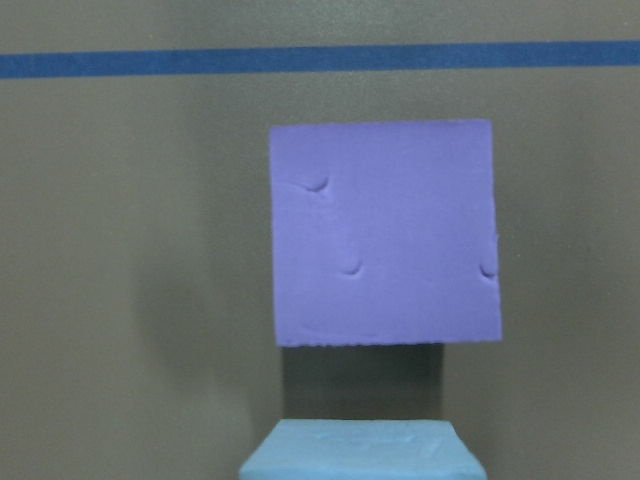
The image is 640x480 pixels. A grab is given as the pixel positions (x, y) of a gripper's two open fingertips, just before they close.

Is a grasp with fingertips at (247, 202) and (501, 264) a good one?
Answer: Yes

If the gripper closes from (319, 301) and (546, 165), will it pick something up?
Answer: No

